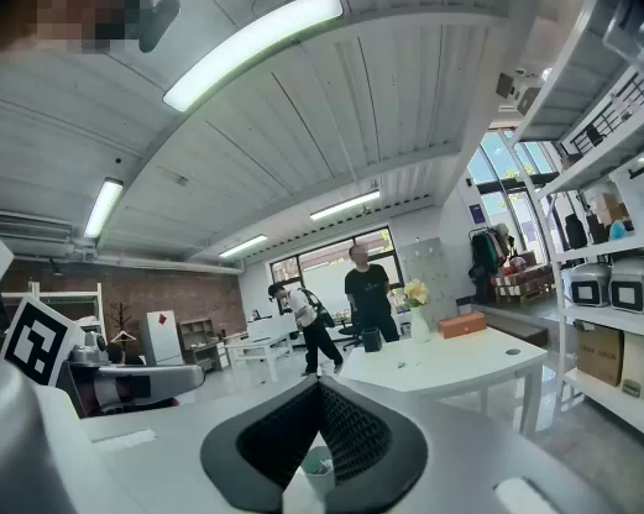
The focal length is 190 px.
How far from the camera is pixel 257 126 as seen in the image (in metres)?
1.666

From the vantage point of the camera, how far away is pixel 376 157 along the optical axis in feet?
8.227

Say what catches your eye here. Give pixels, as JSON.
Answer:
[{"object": "bin", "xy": [315, 462]}]

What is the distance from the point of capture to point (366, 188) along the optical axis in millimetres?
3337

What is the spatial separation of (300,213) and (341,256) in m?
1.655

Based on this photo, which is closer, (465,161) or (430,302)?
(465,161)

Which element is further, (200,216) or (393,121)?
(200,216)

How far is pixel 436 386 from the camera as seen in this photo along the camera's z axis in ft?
1.449

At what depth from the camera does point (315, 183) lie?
2.852m

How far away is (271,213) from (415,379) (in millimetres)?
3007

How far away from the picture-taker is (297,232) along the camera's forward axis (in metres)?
4.590

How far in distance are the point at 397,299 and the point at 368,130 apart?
3577mm

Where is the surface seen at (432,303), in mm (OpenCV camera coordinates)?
(2184, 868, 3301)

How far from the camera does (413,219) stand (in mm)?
4164

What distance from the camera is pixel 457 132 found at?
2105 mm

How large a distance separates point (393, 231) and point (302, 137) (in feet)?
10.177

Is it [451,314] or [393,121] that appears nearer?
[393,121]

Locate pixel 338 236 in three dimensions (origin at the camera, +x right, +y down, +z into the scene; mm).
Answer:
(406, -520, 4736)
